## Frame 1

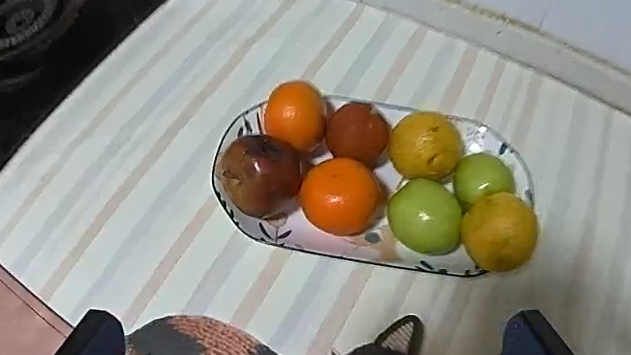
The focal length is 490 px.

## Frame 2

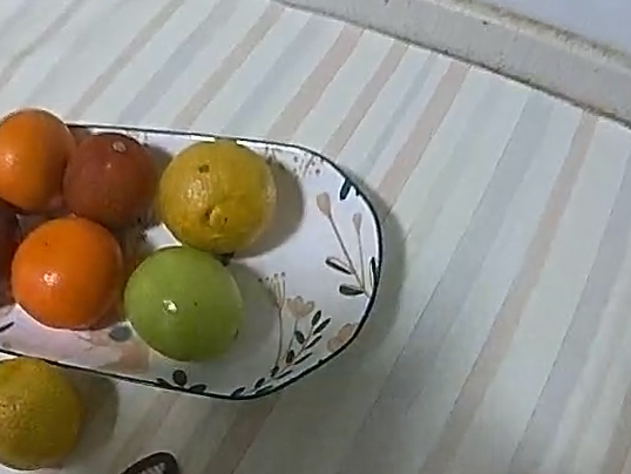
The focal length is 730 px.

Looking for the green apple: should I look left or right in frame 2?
Left
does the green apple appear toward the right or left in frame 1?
Right
